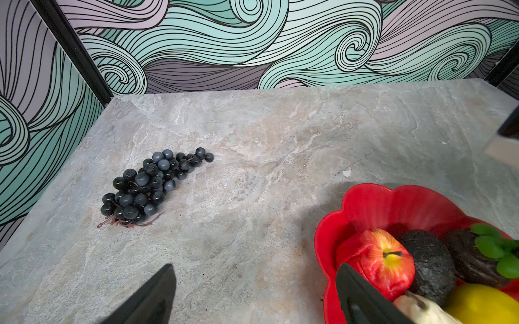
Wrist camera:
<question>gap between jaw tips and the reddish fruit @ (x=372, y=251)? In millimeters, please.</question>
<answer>159</answer>
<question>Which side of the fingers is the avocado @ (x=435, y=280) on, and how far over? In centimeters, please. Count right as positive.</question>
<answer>20</answer>
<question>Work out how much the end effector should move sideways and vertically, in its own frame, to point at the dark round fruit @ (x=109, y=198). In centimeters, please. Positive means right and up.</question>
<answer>-22, -8</answer>
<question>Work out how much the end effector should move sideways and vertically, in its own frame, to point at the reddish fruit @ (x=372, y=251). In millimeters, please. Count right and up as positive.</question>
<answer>124, -72</answer>
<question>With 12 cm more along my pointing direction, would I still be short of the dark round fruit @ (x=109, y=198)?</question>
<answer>Yes</answer>
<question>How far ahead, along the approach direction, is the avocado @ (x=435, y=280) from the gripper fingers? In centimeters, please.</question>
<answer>6</answer>
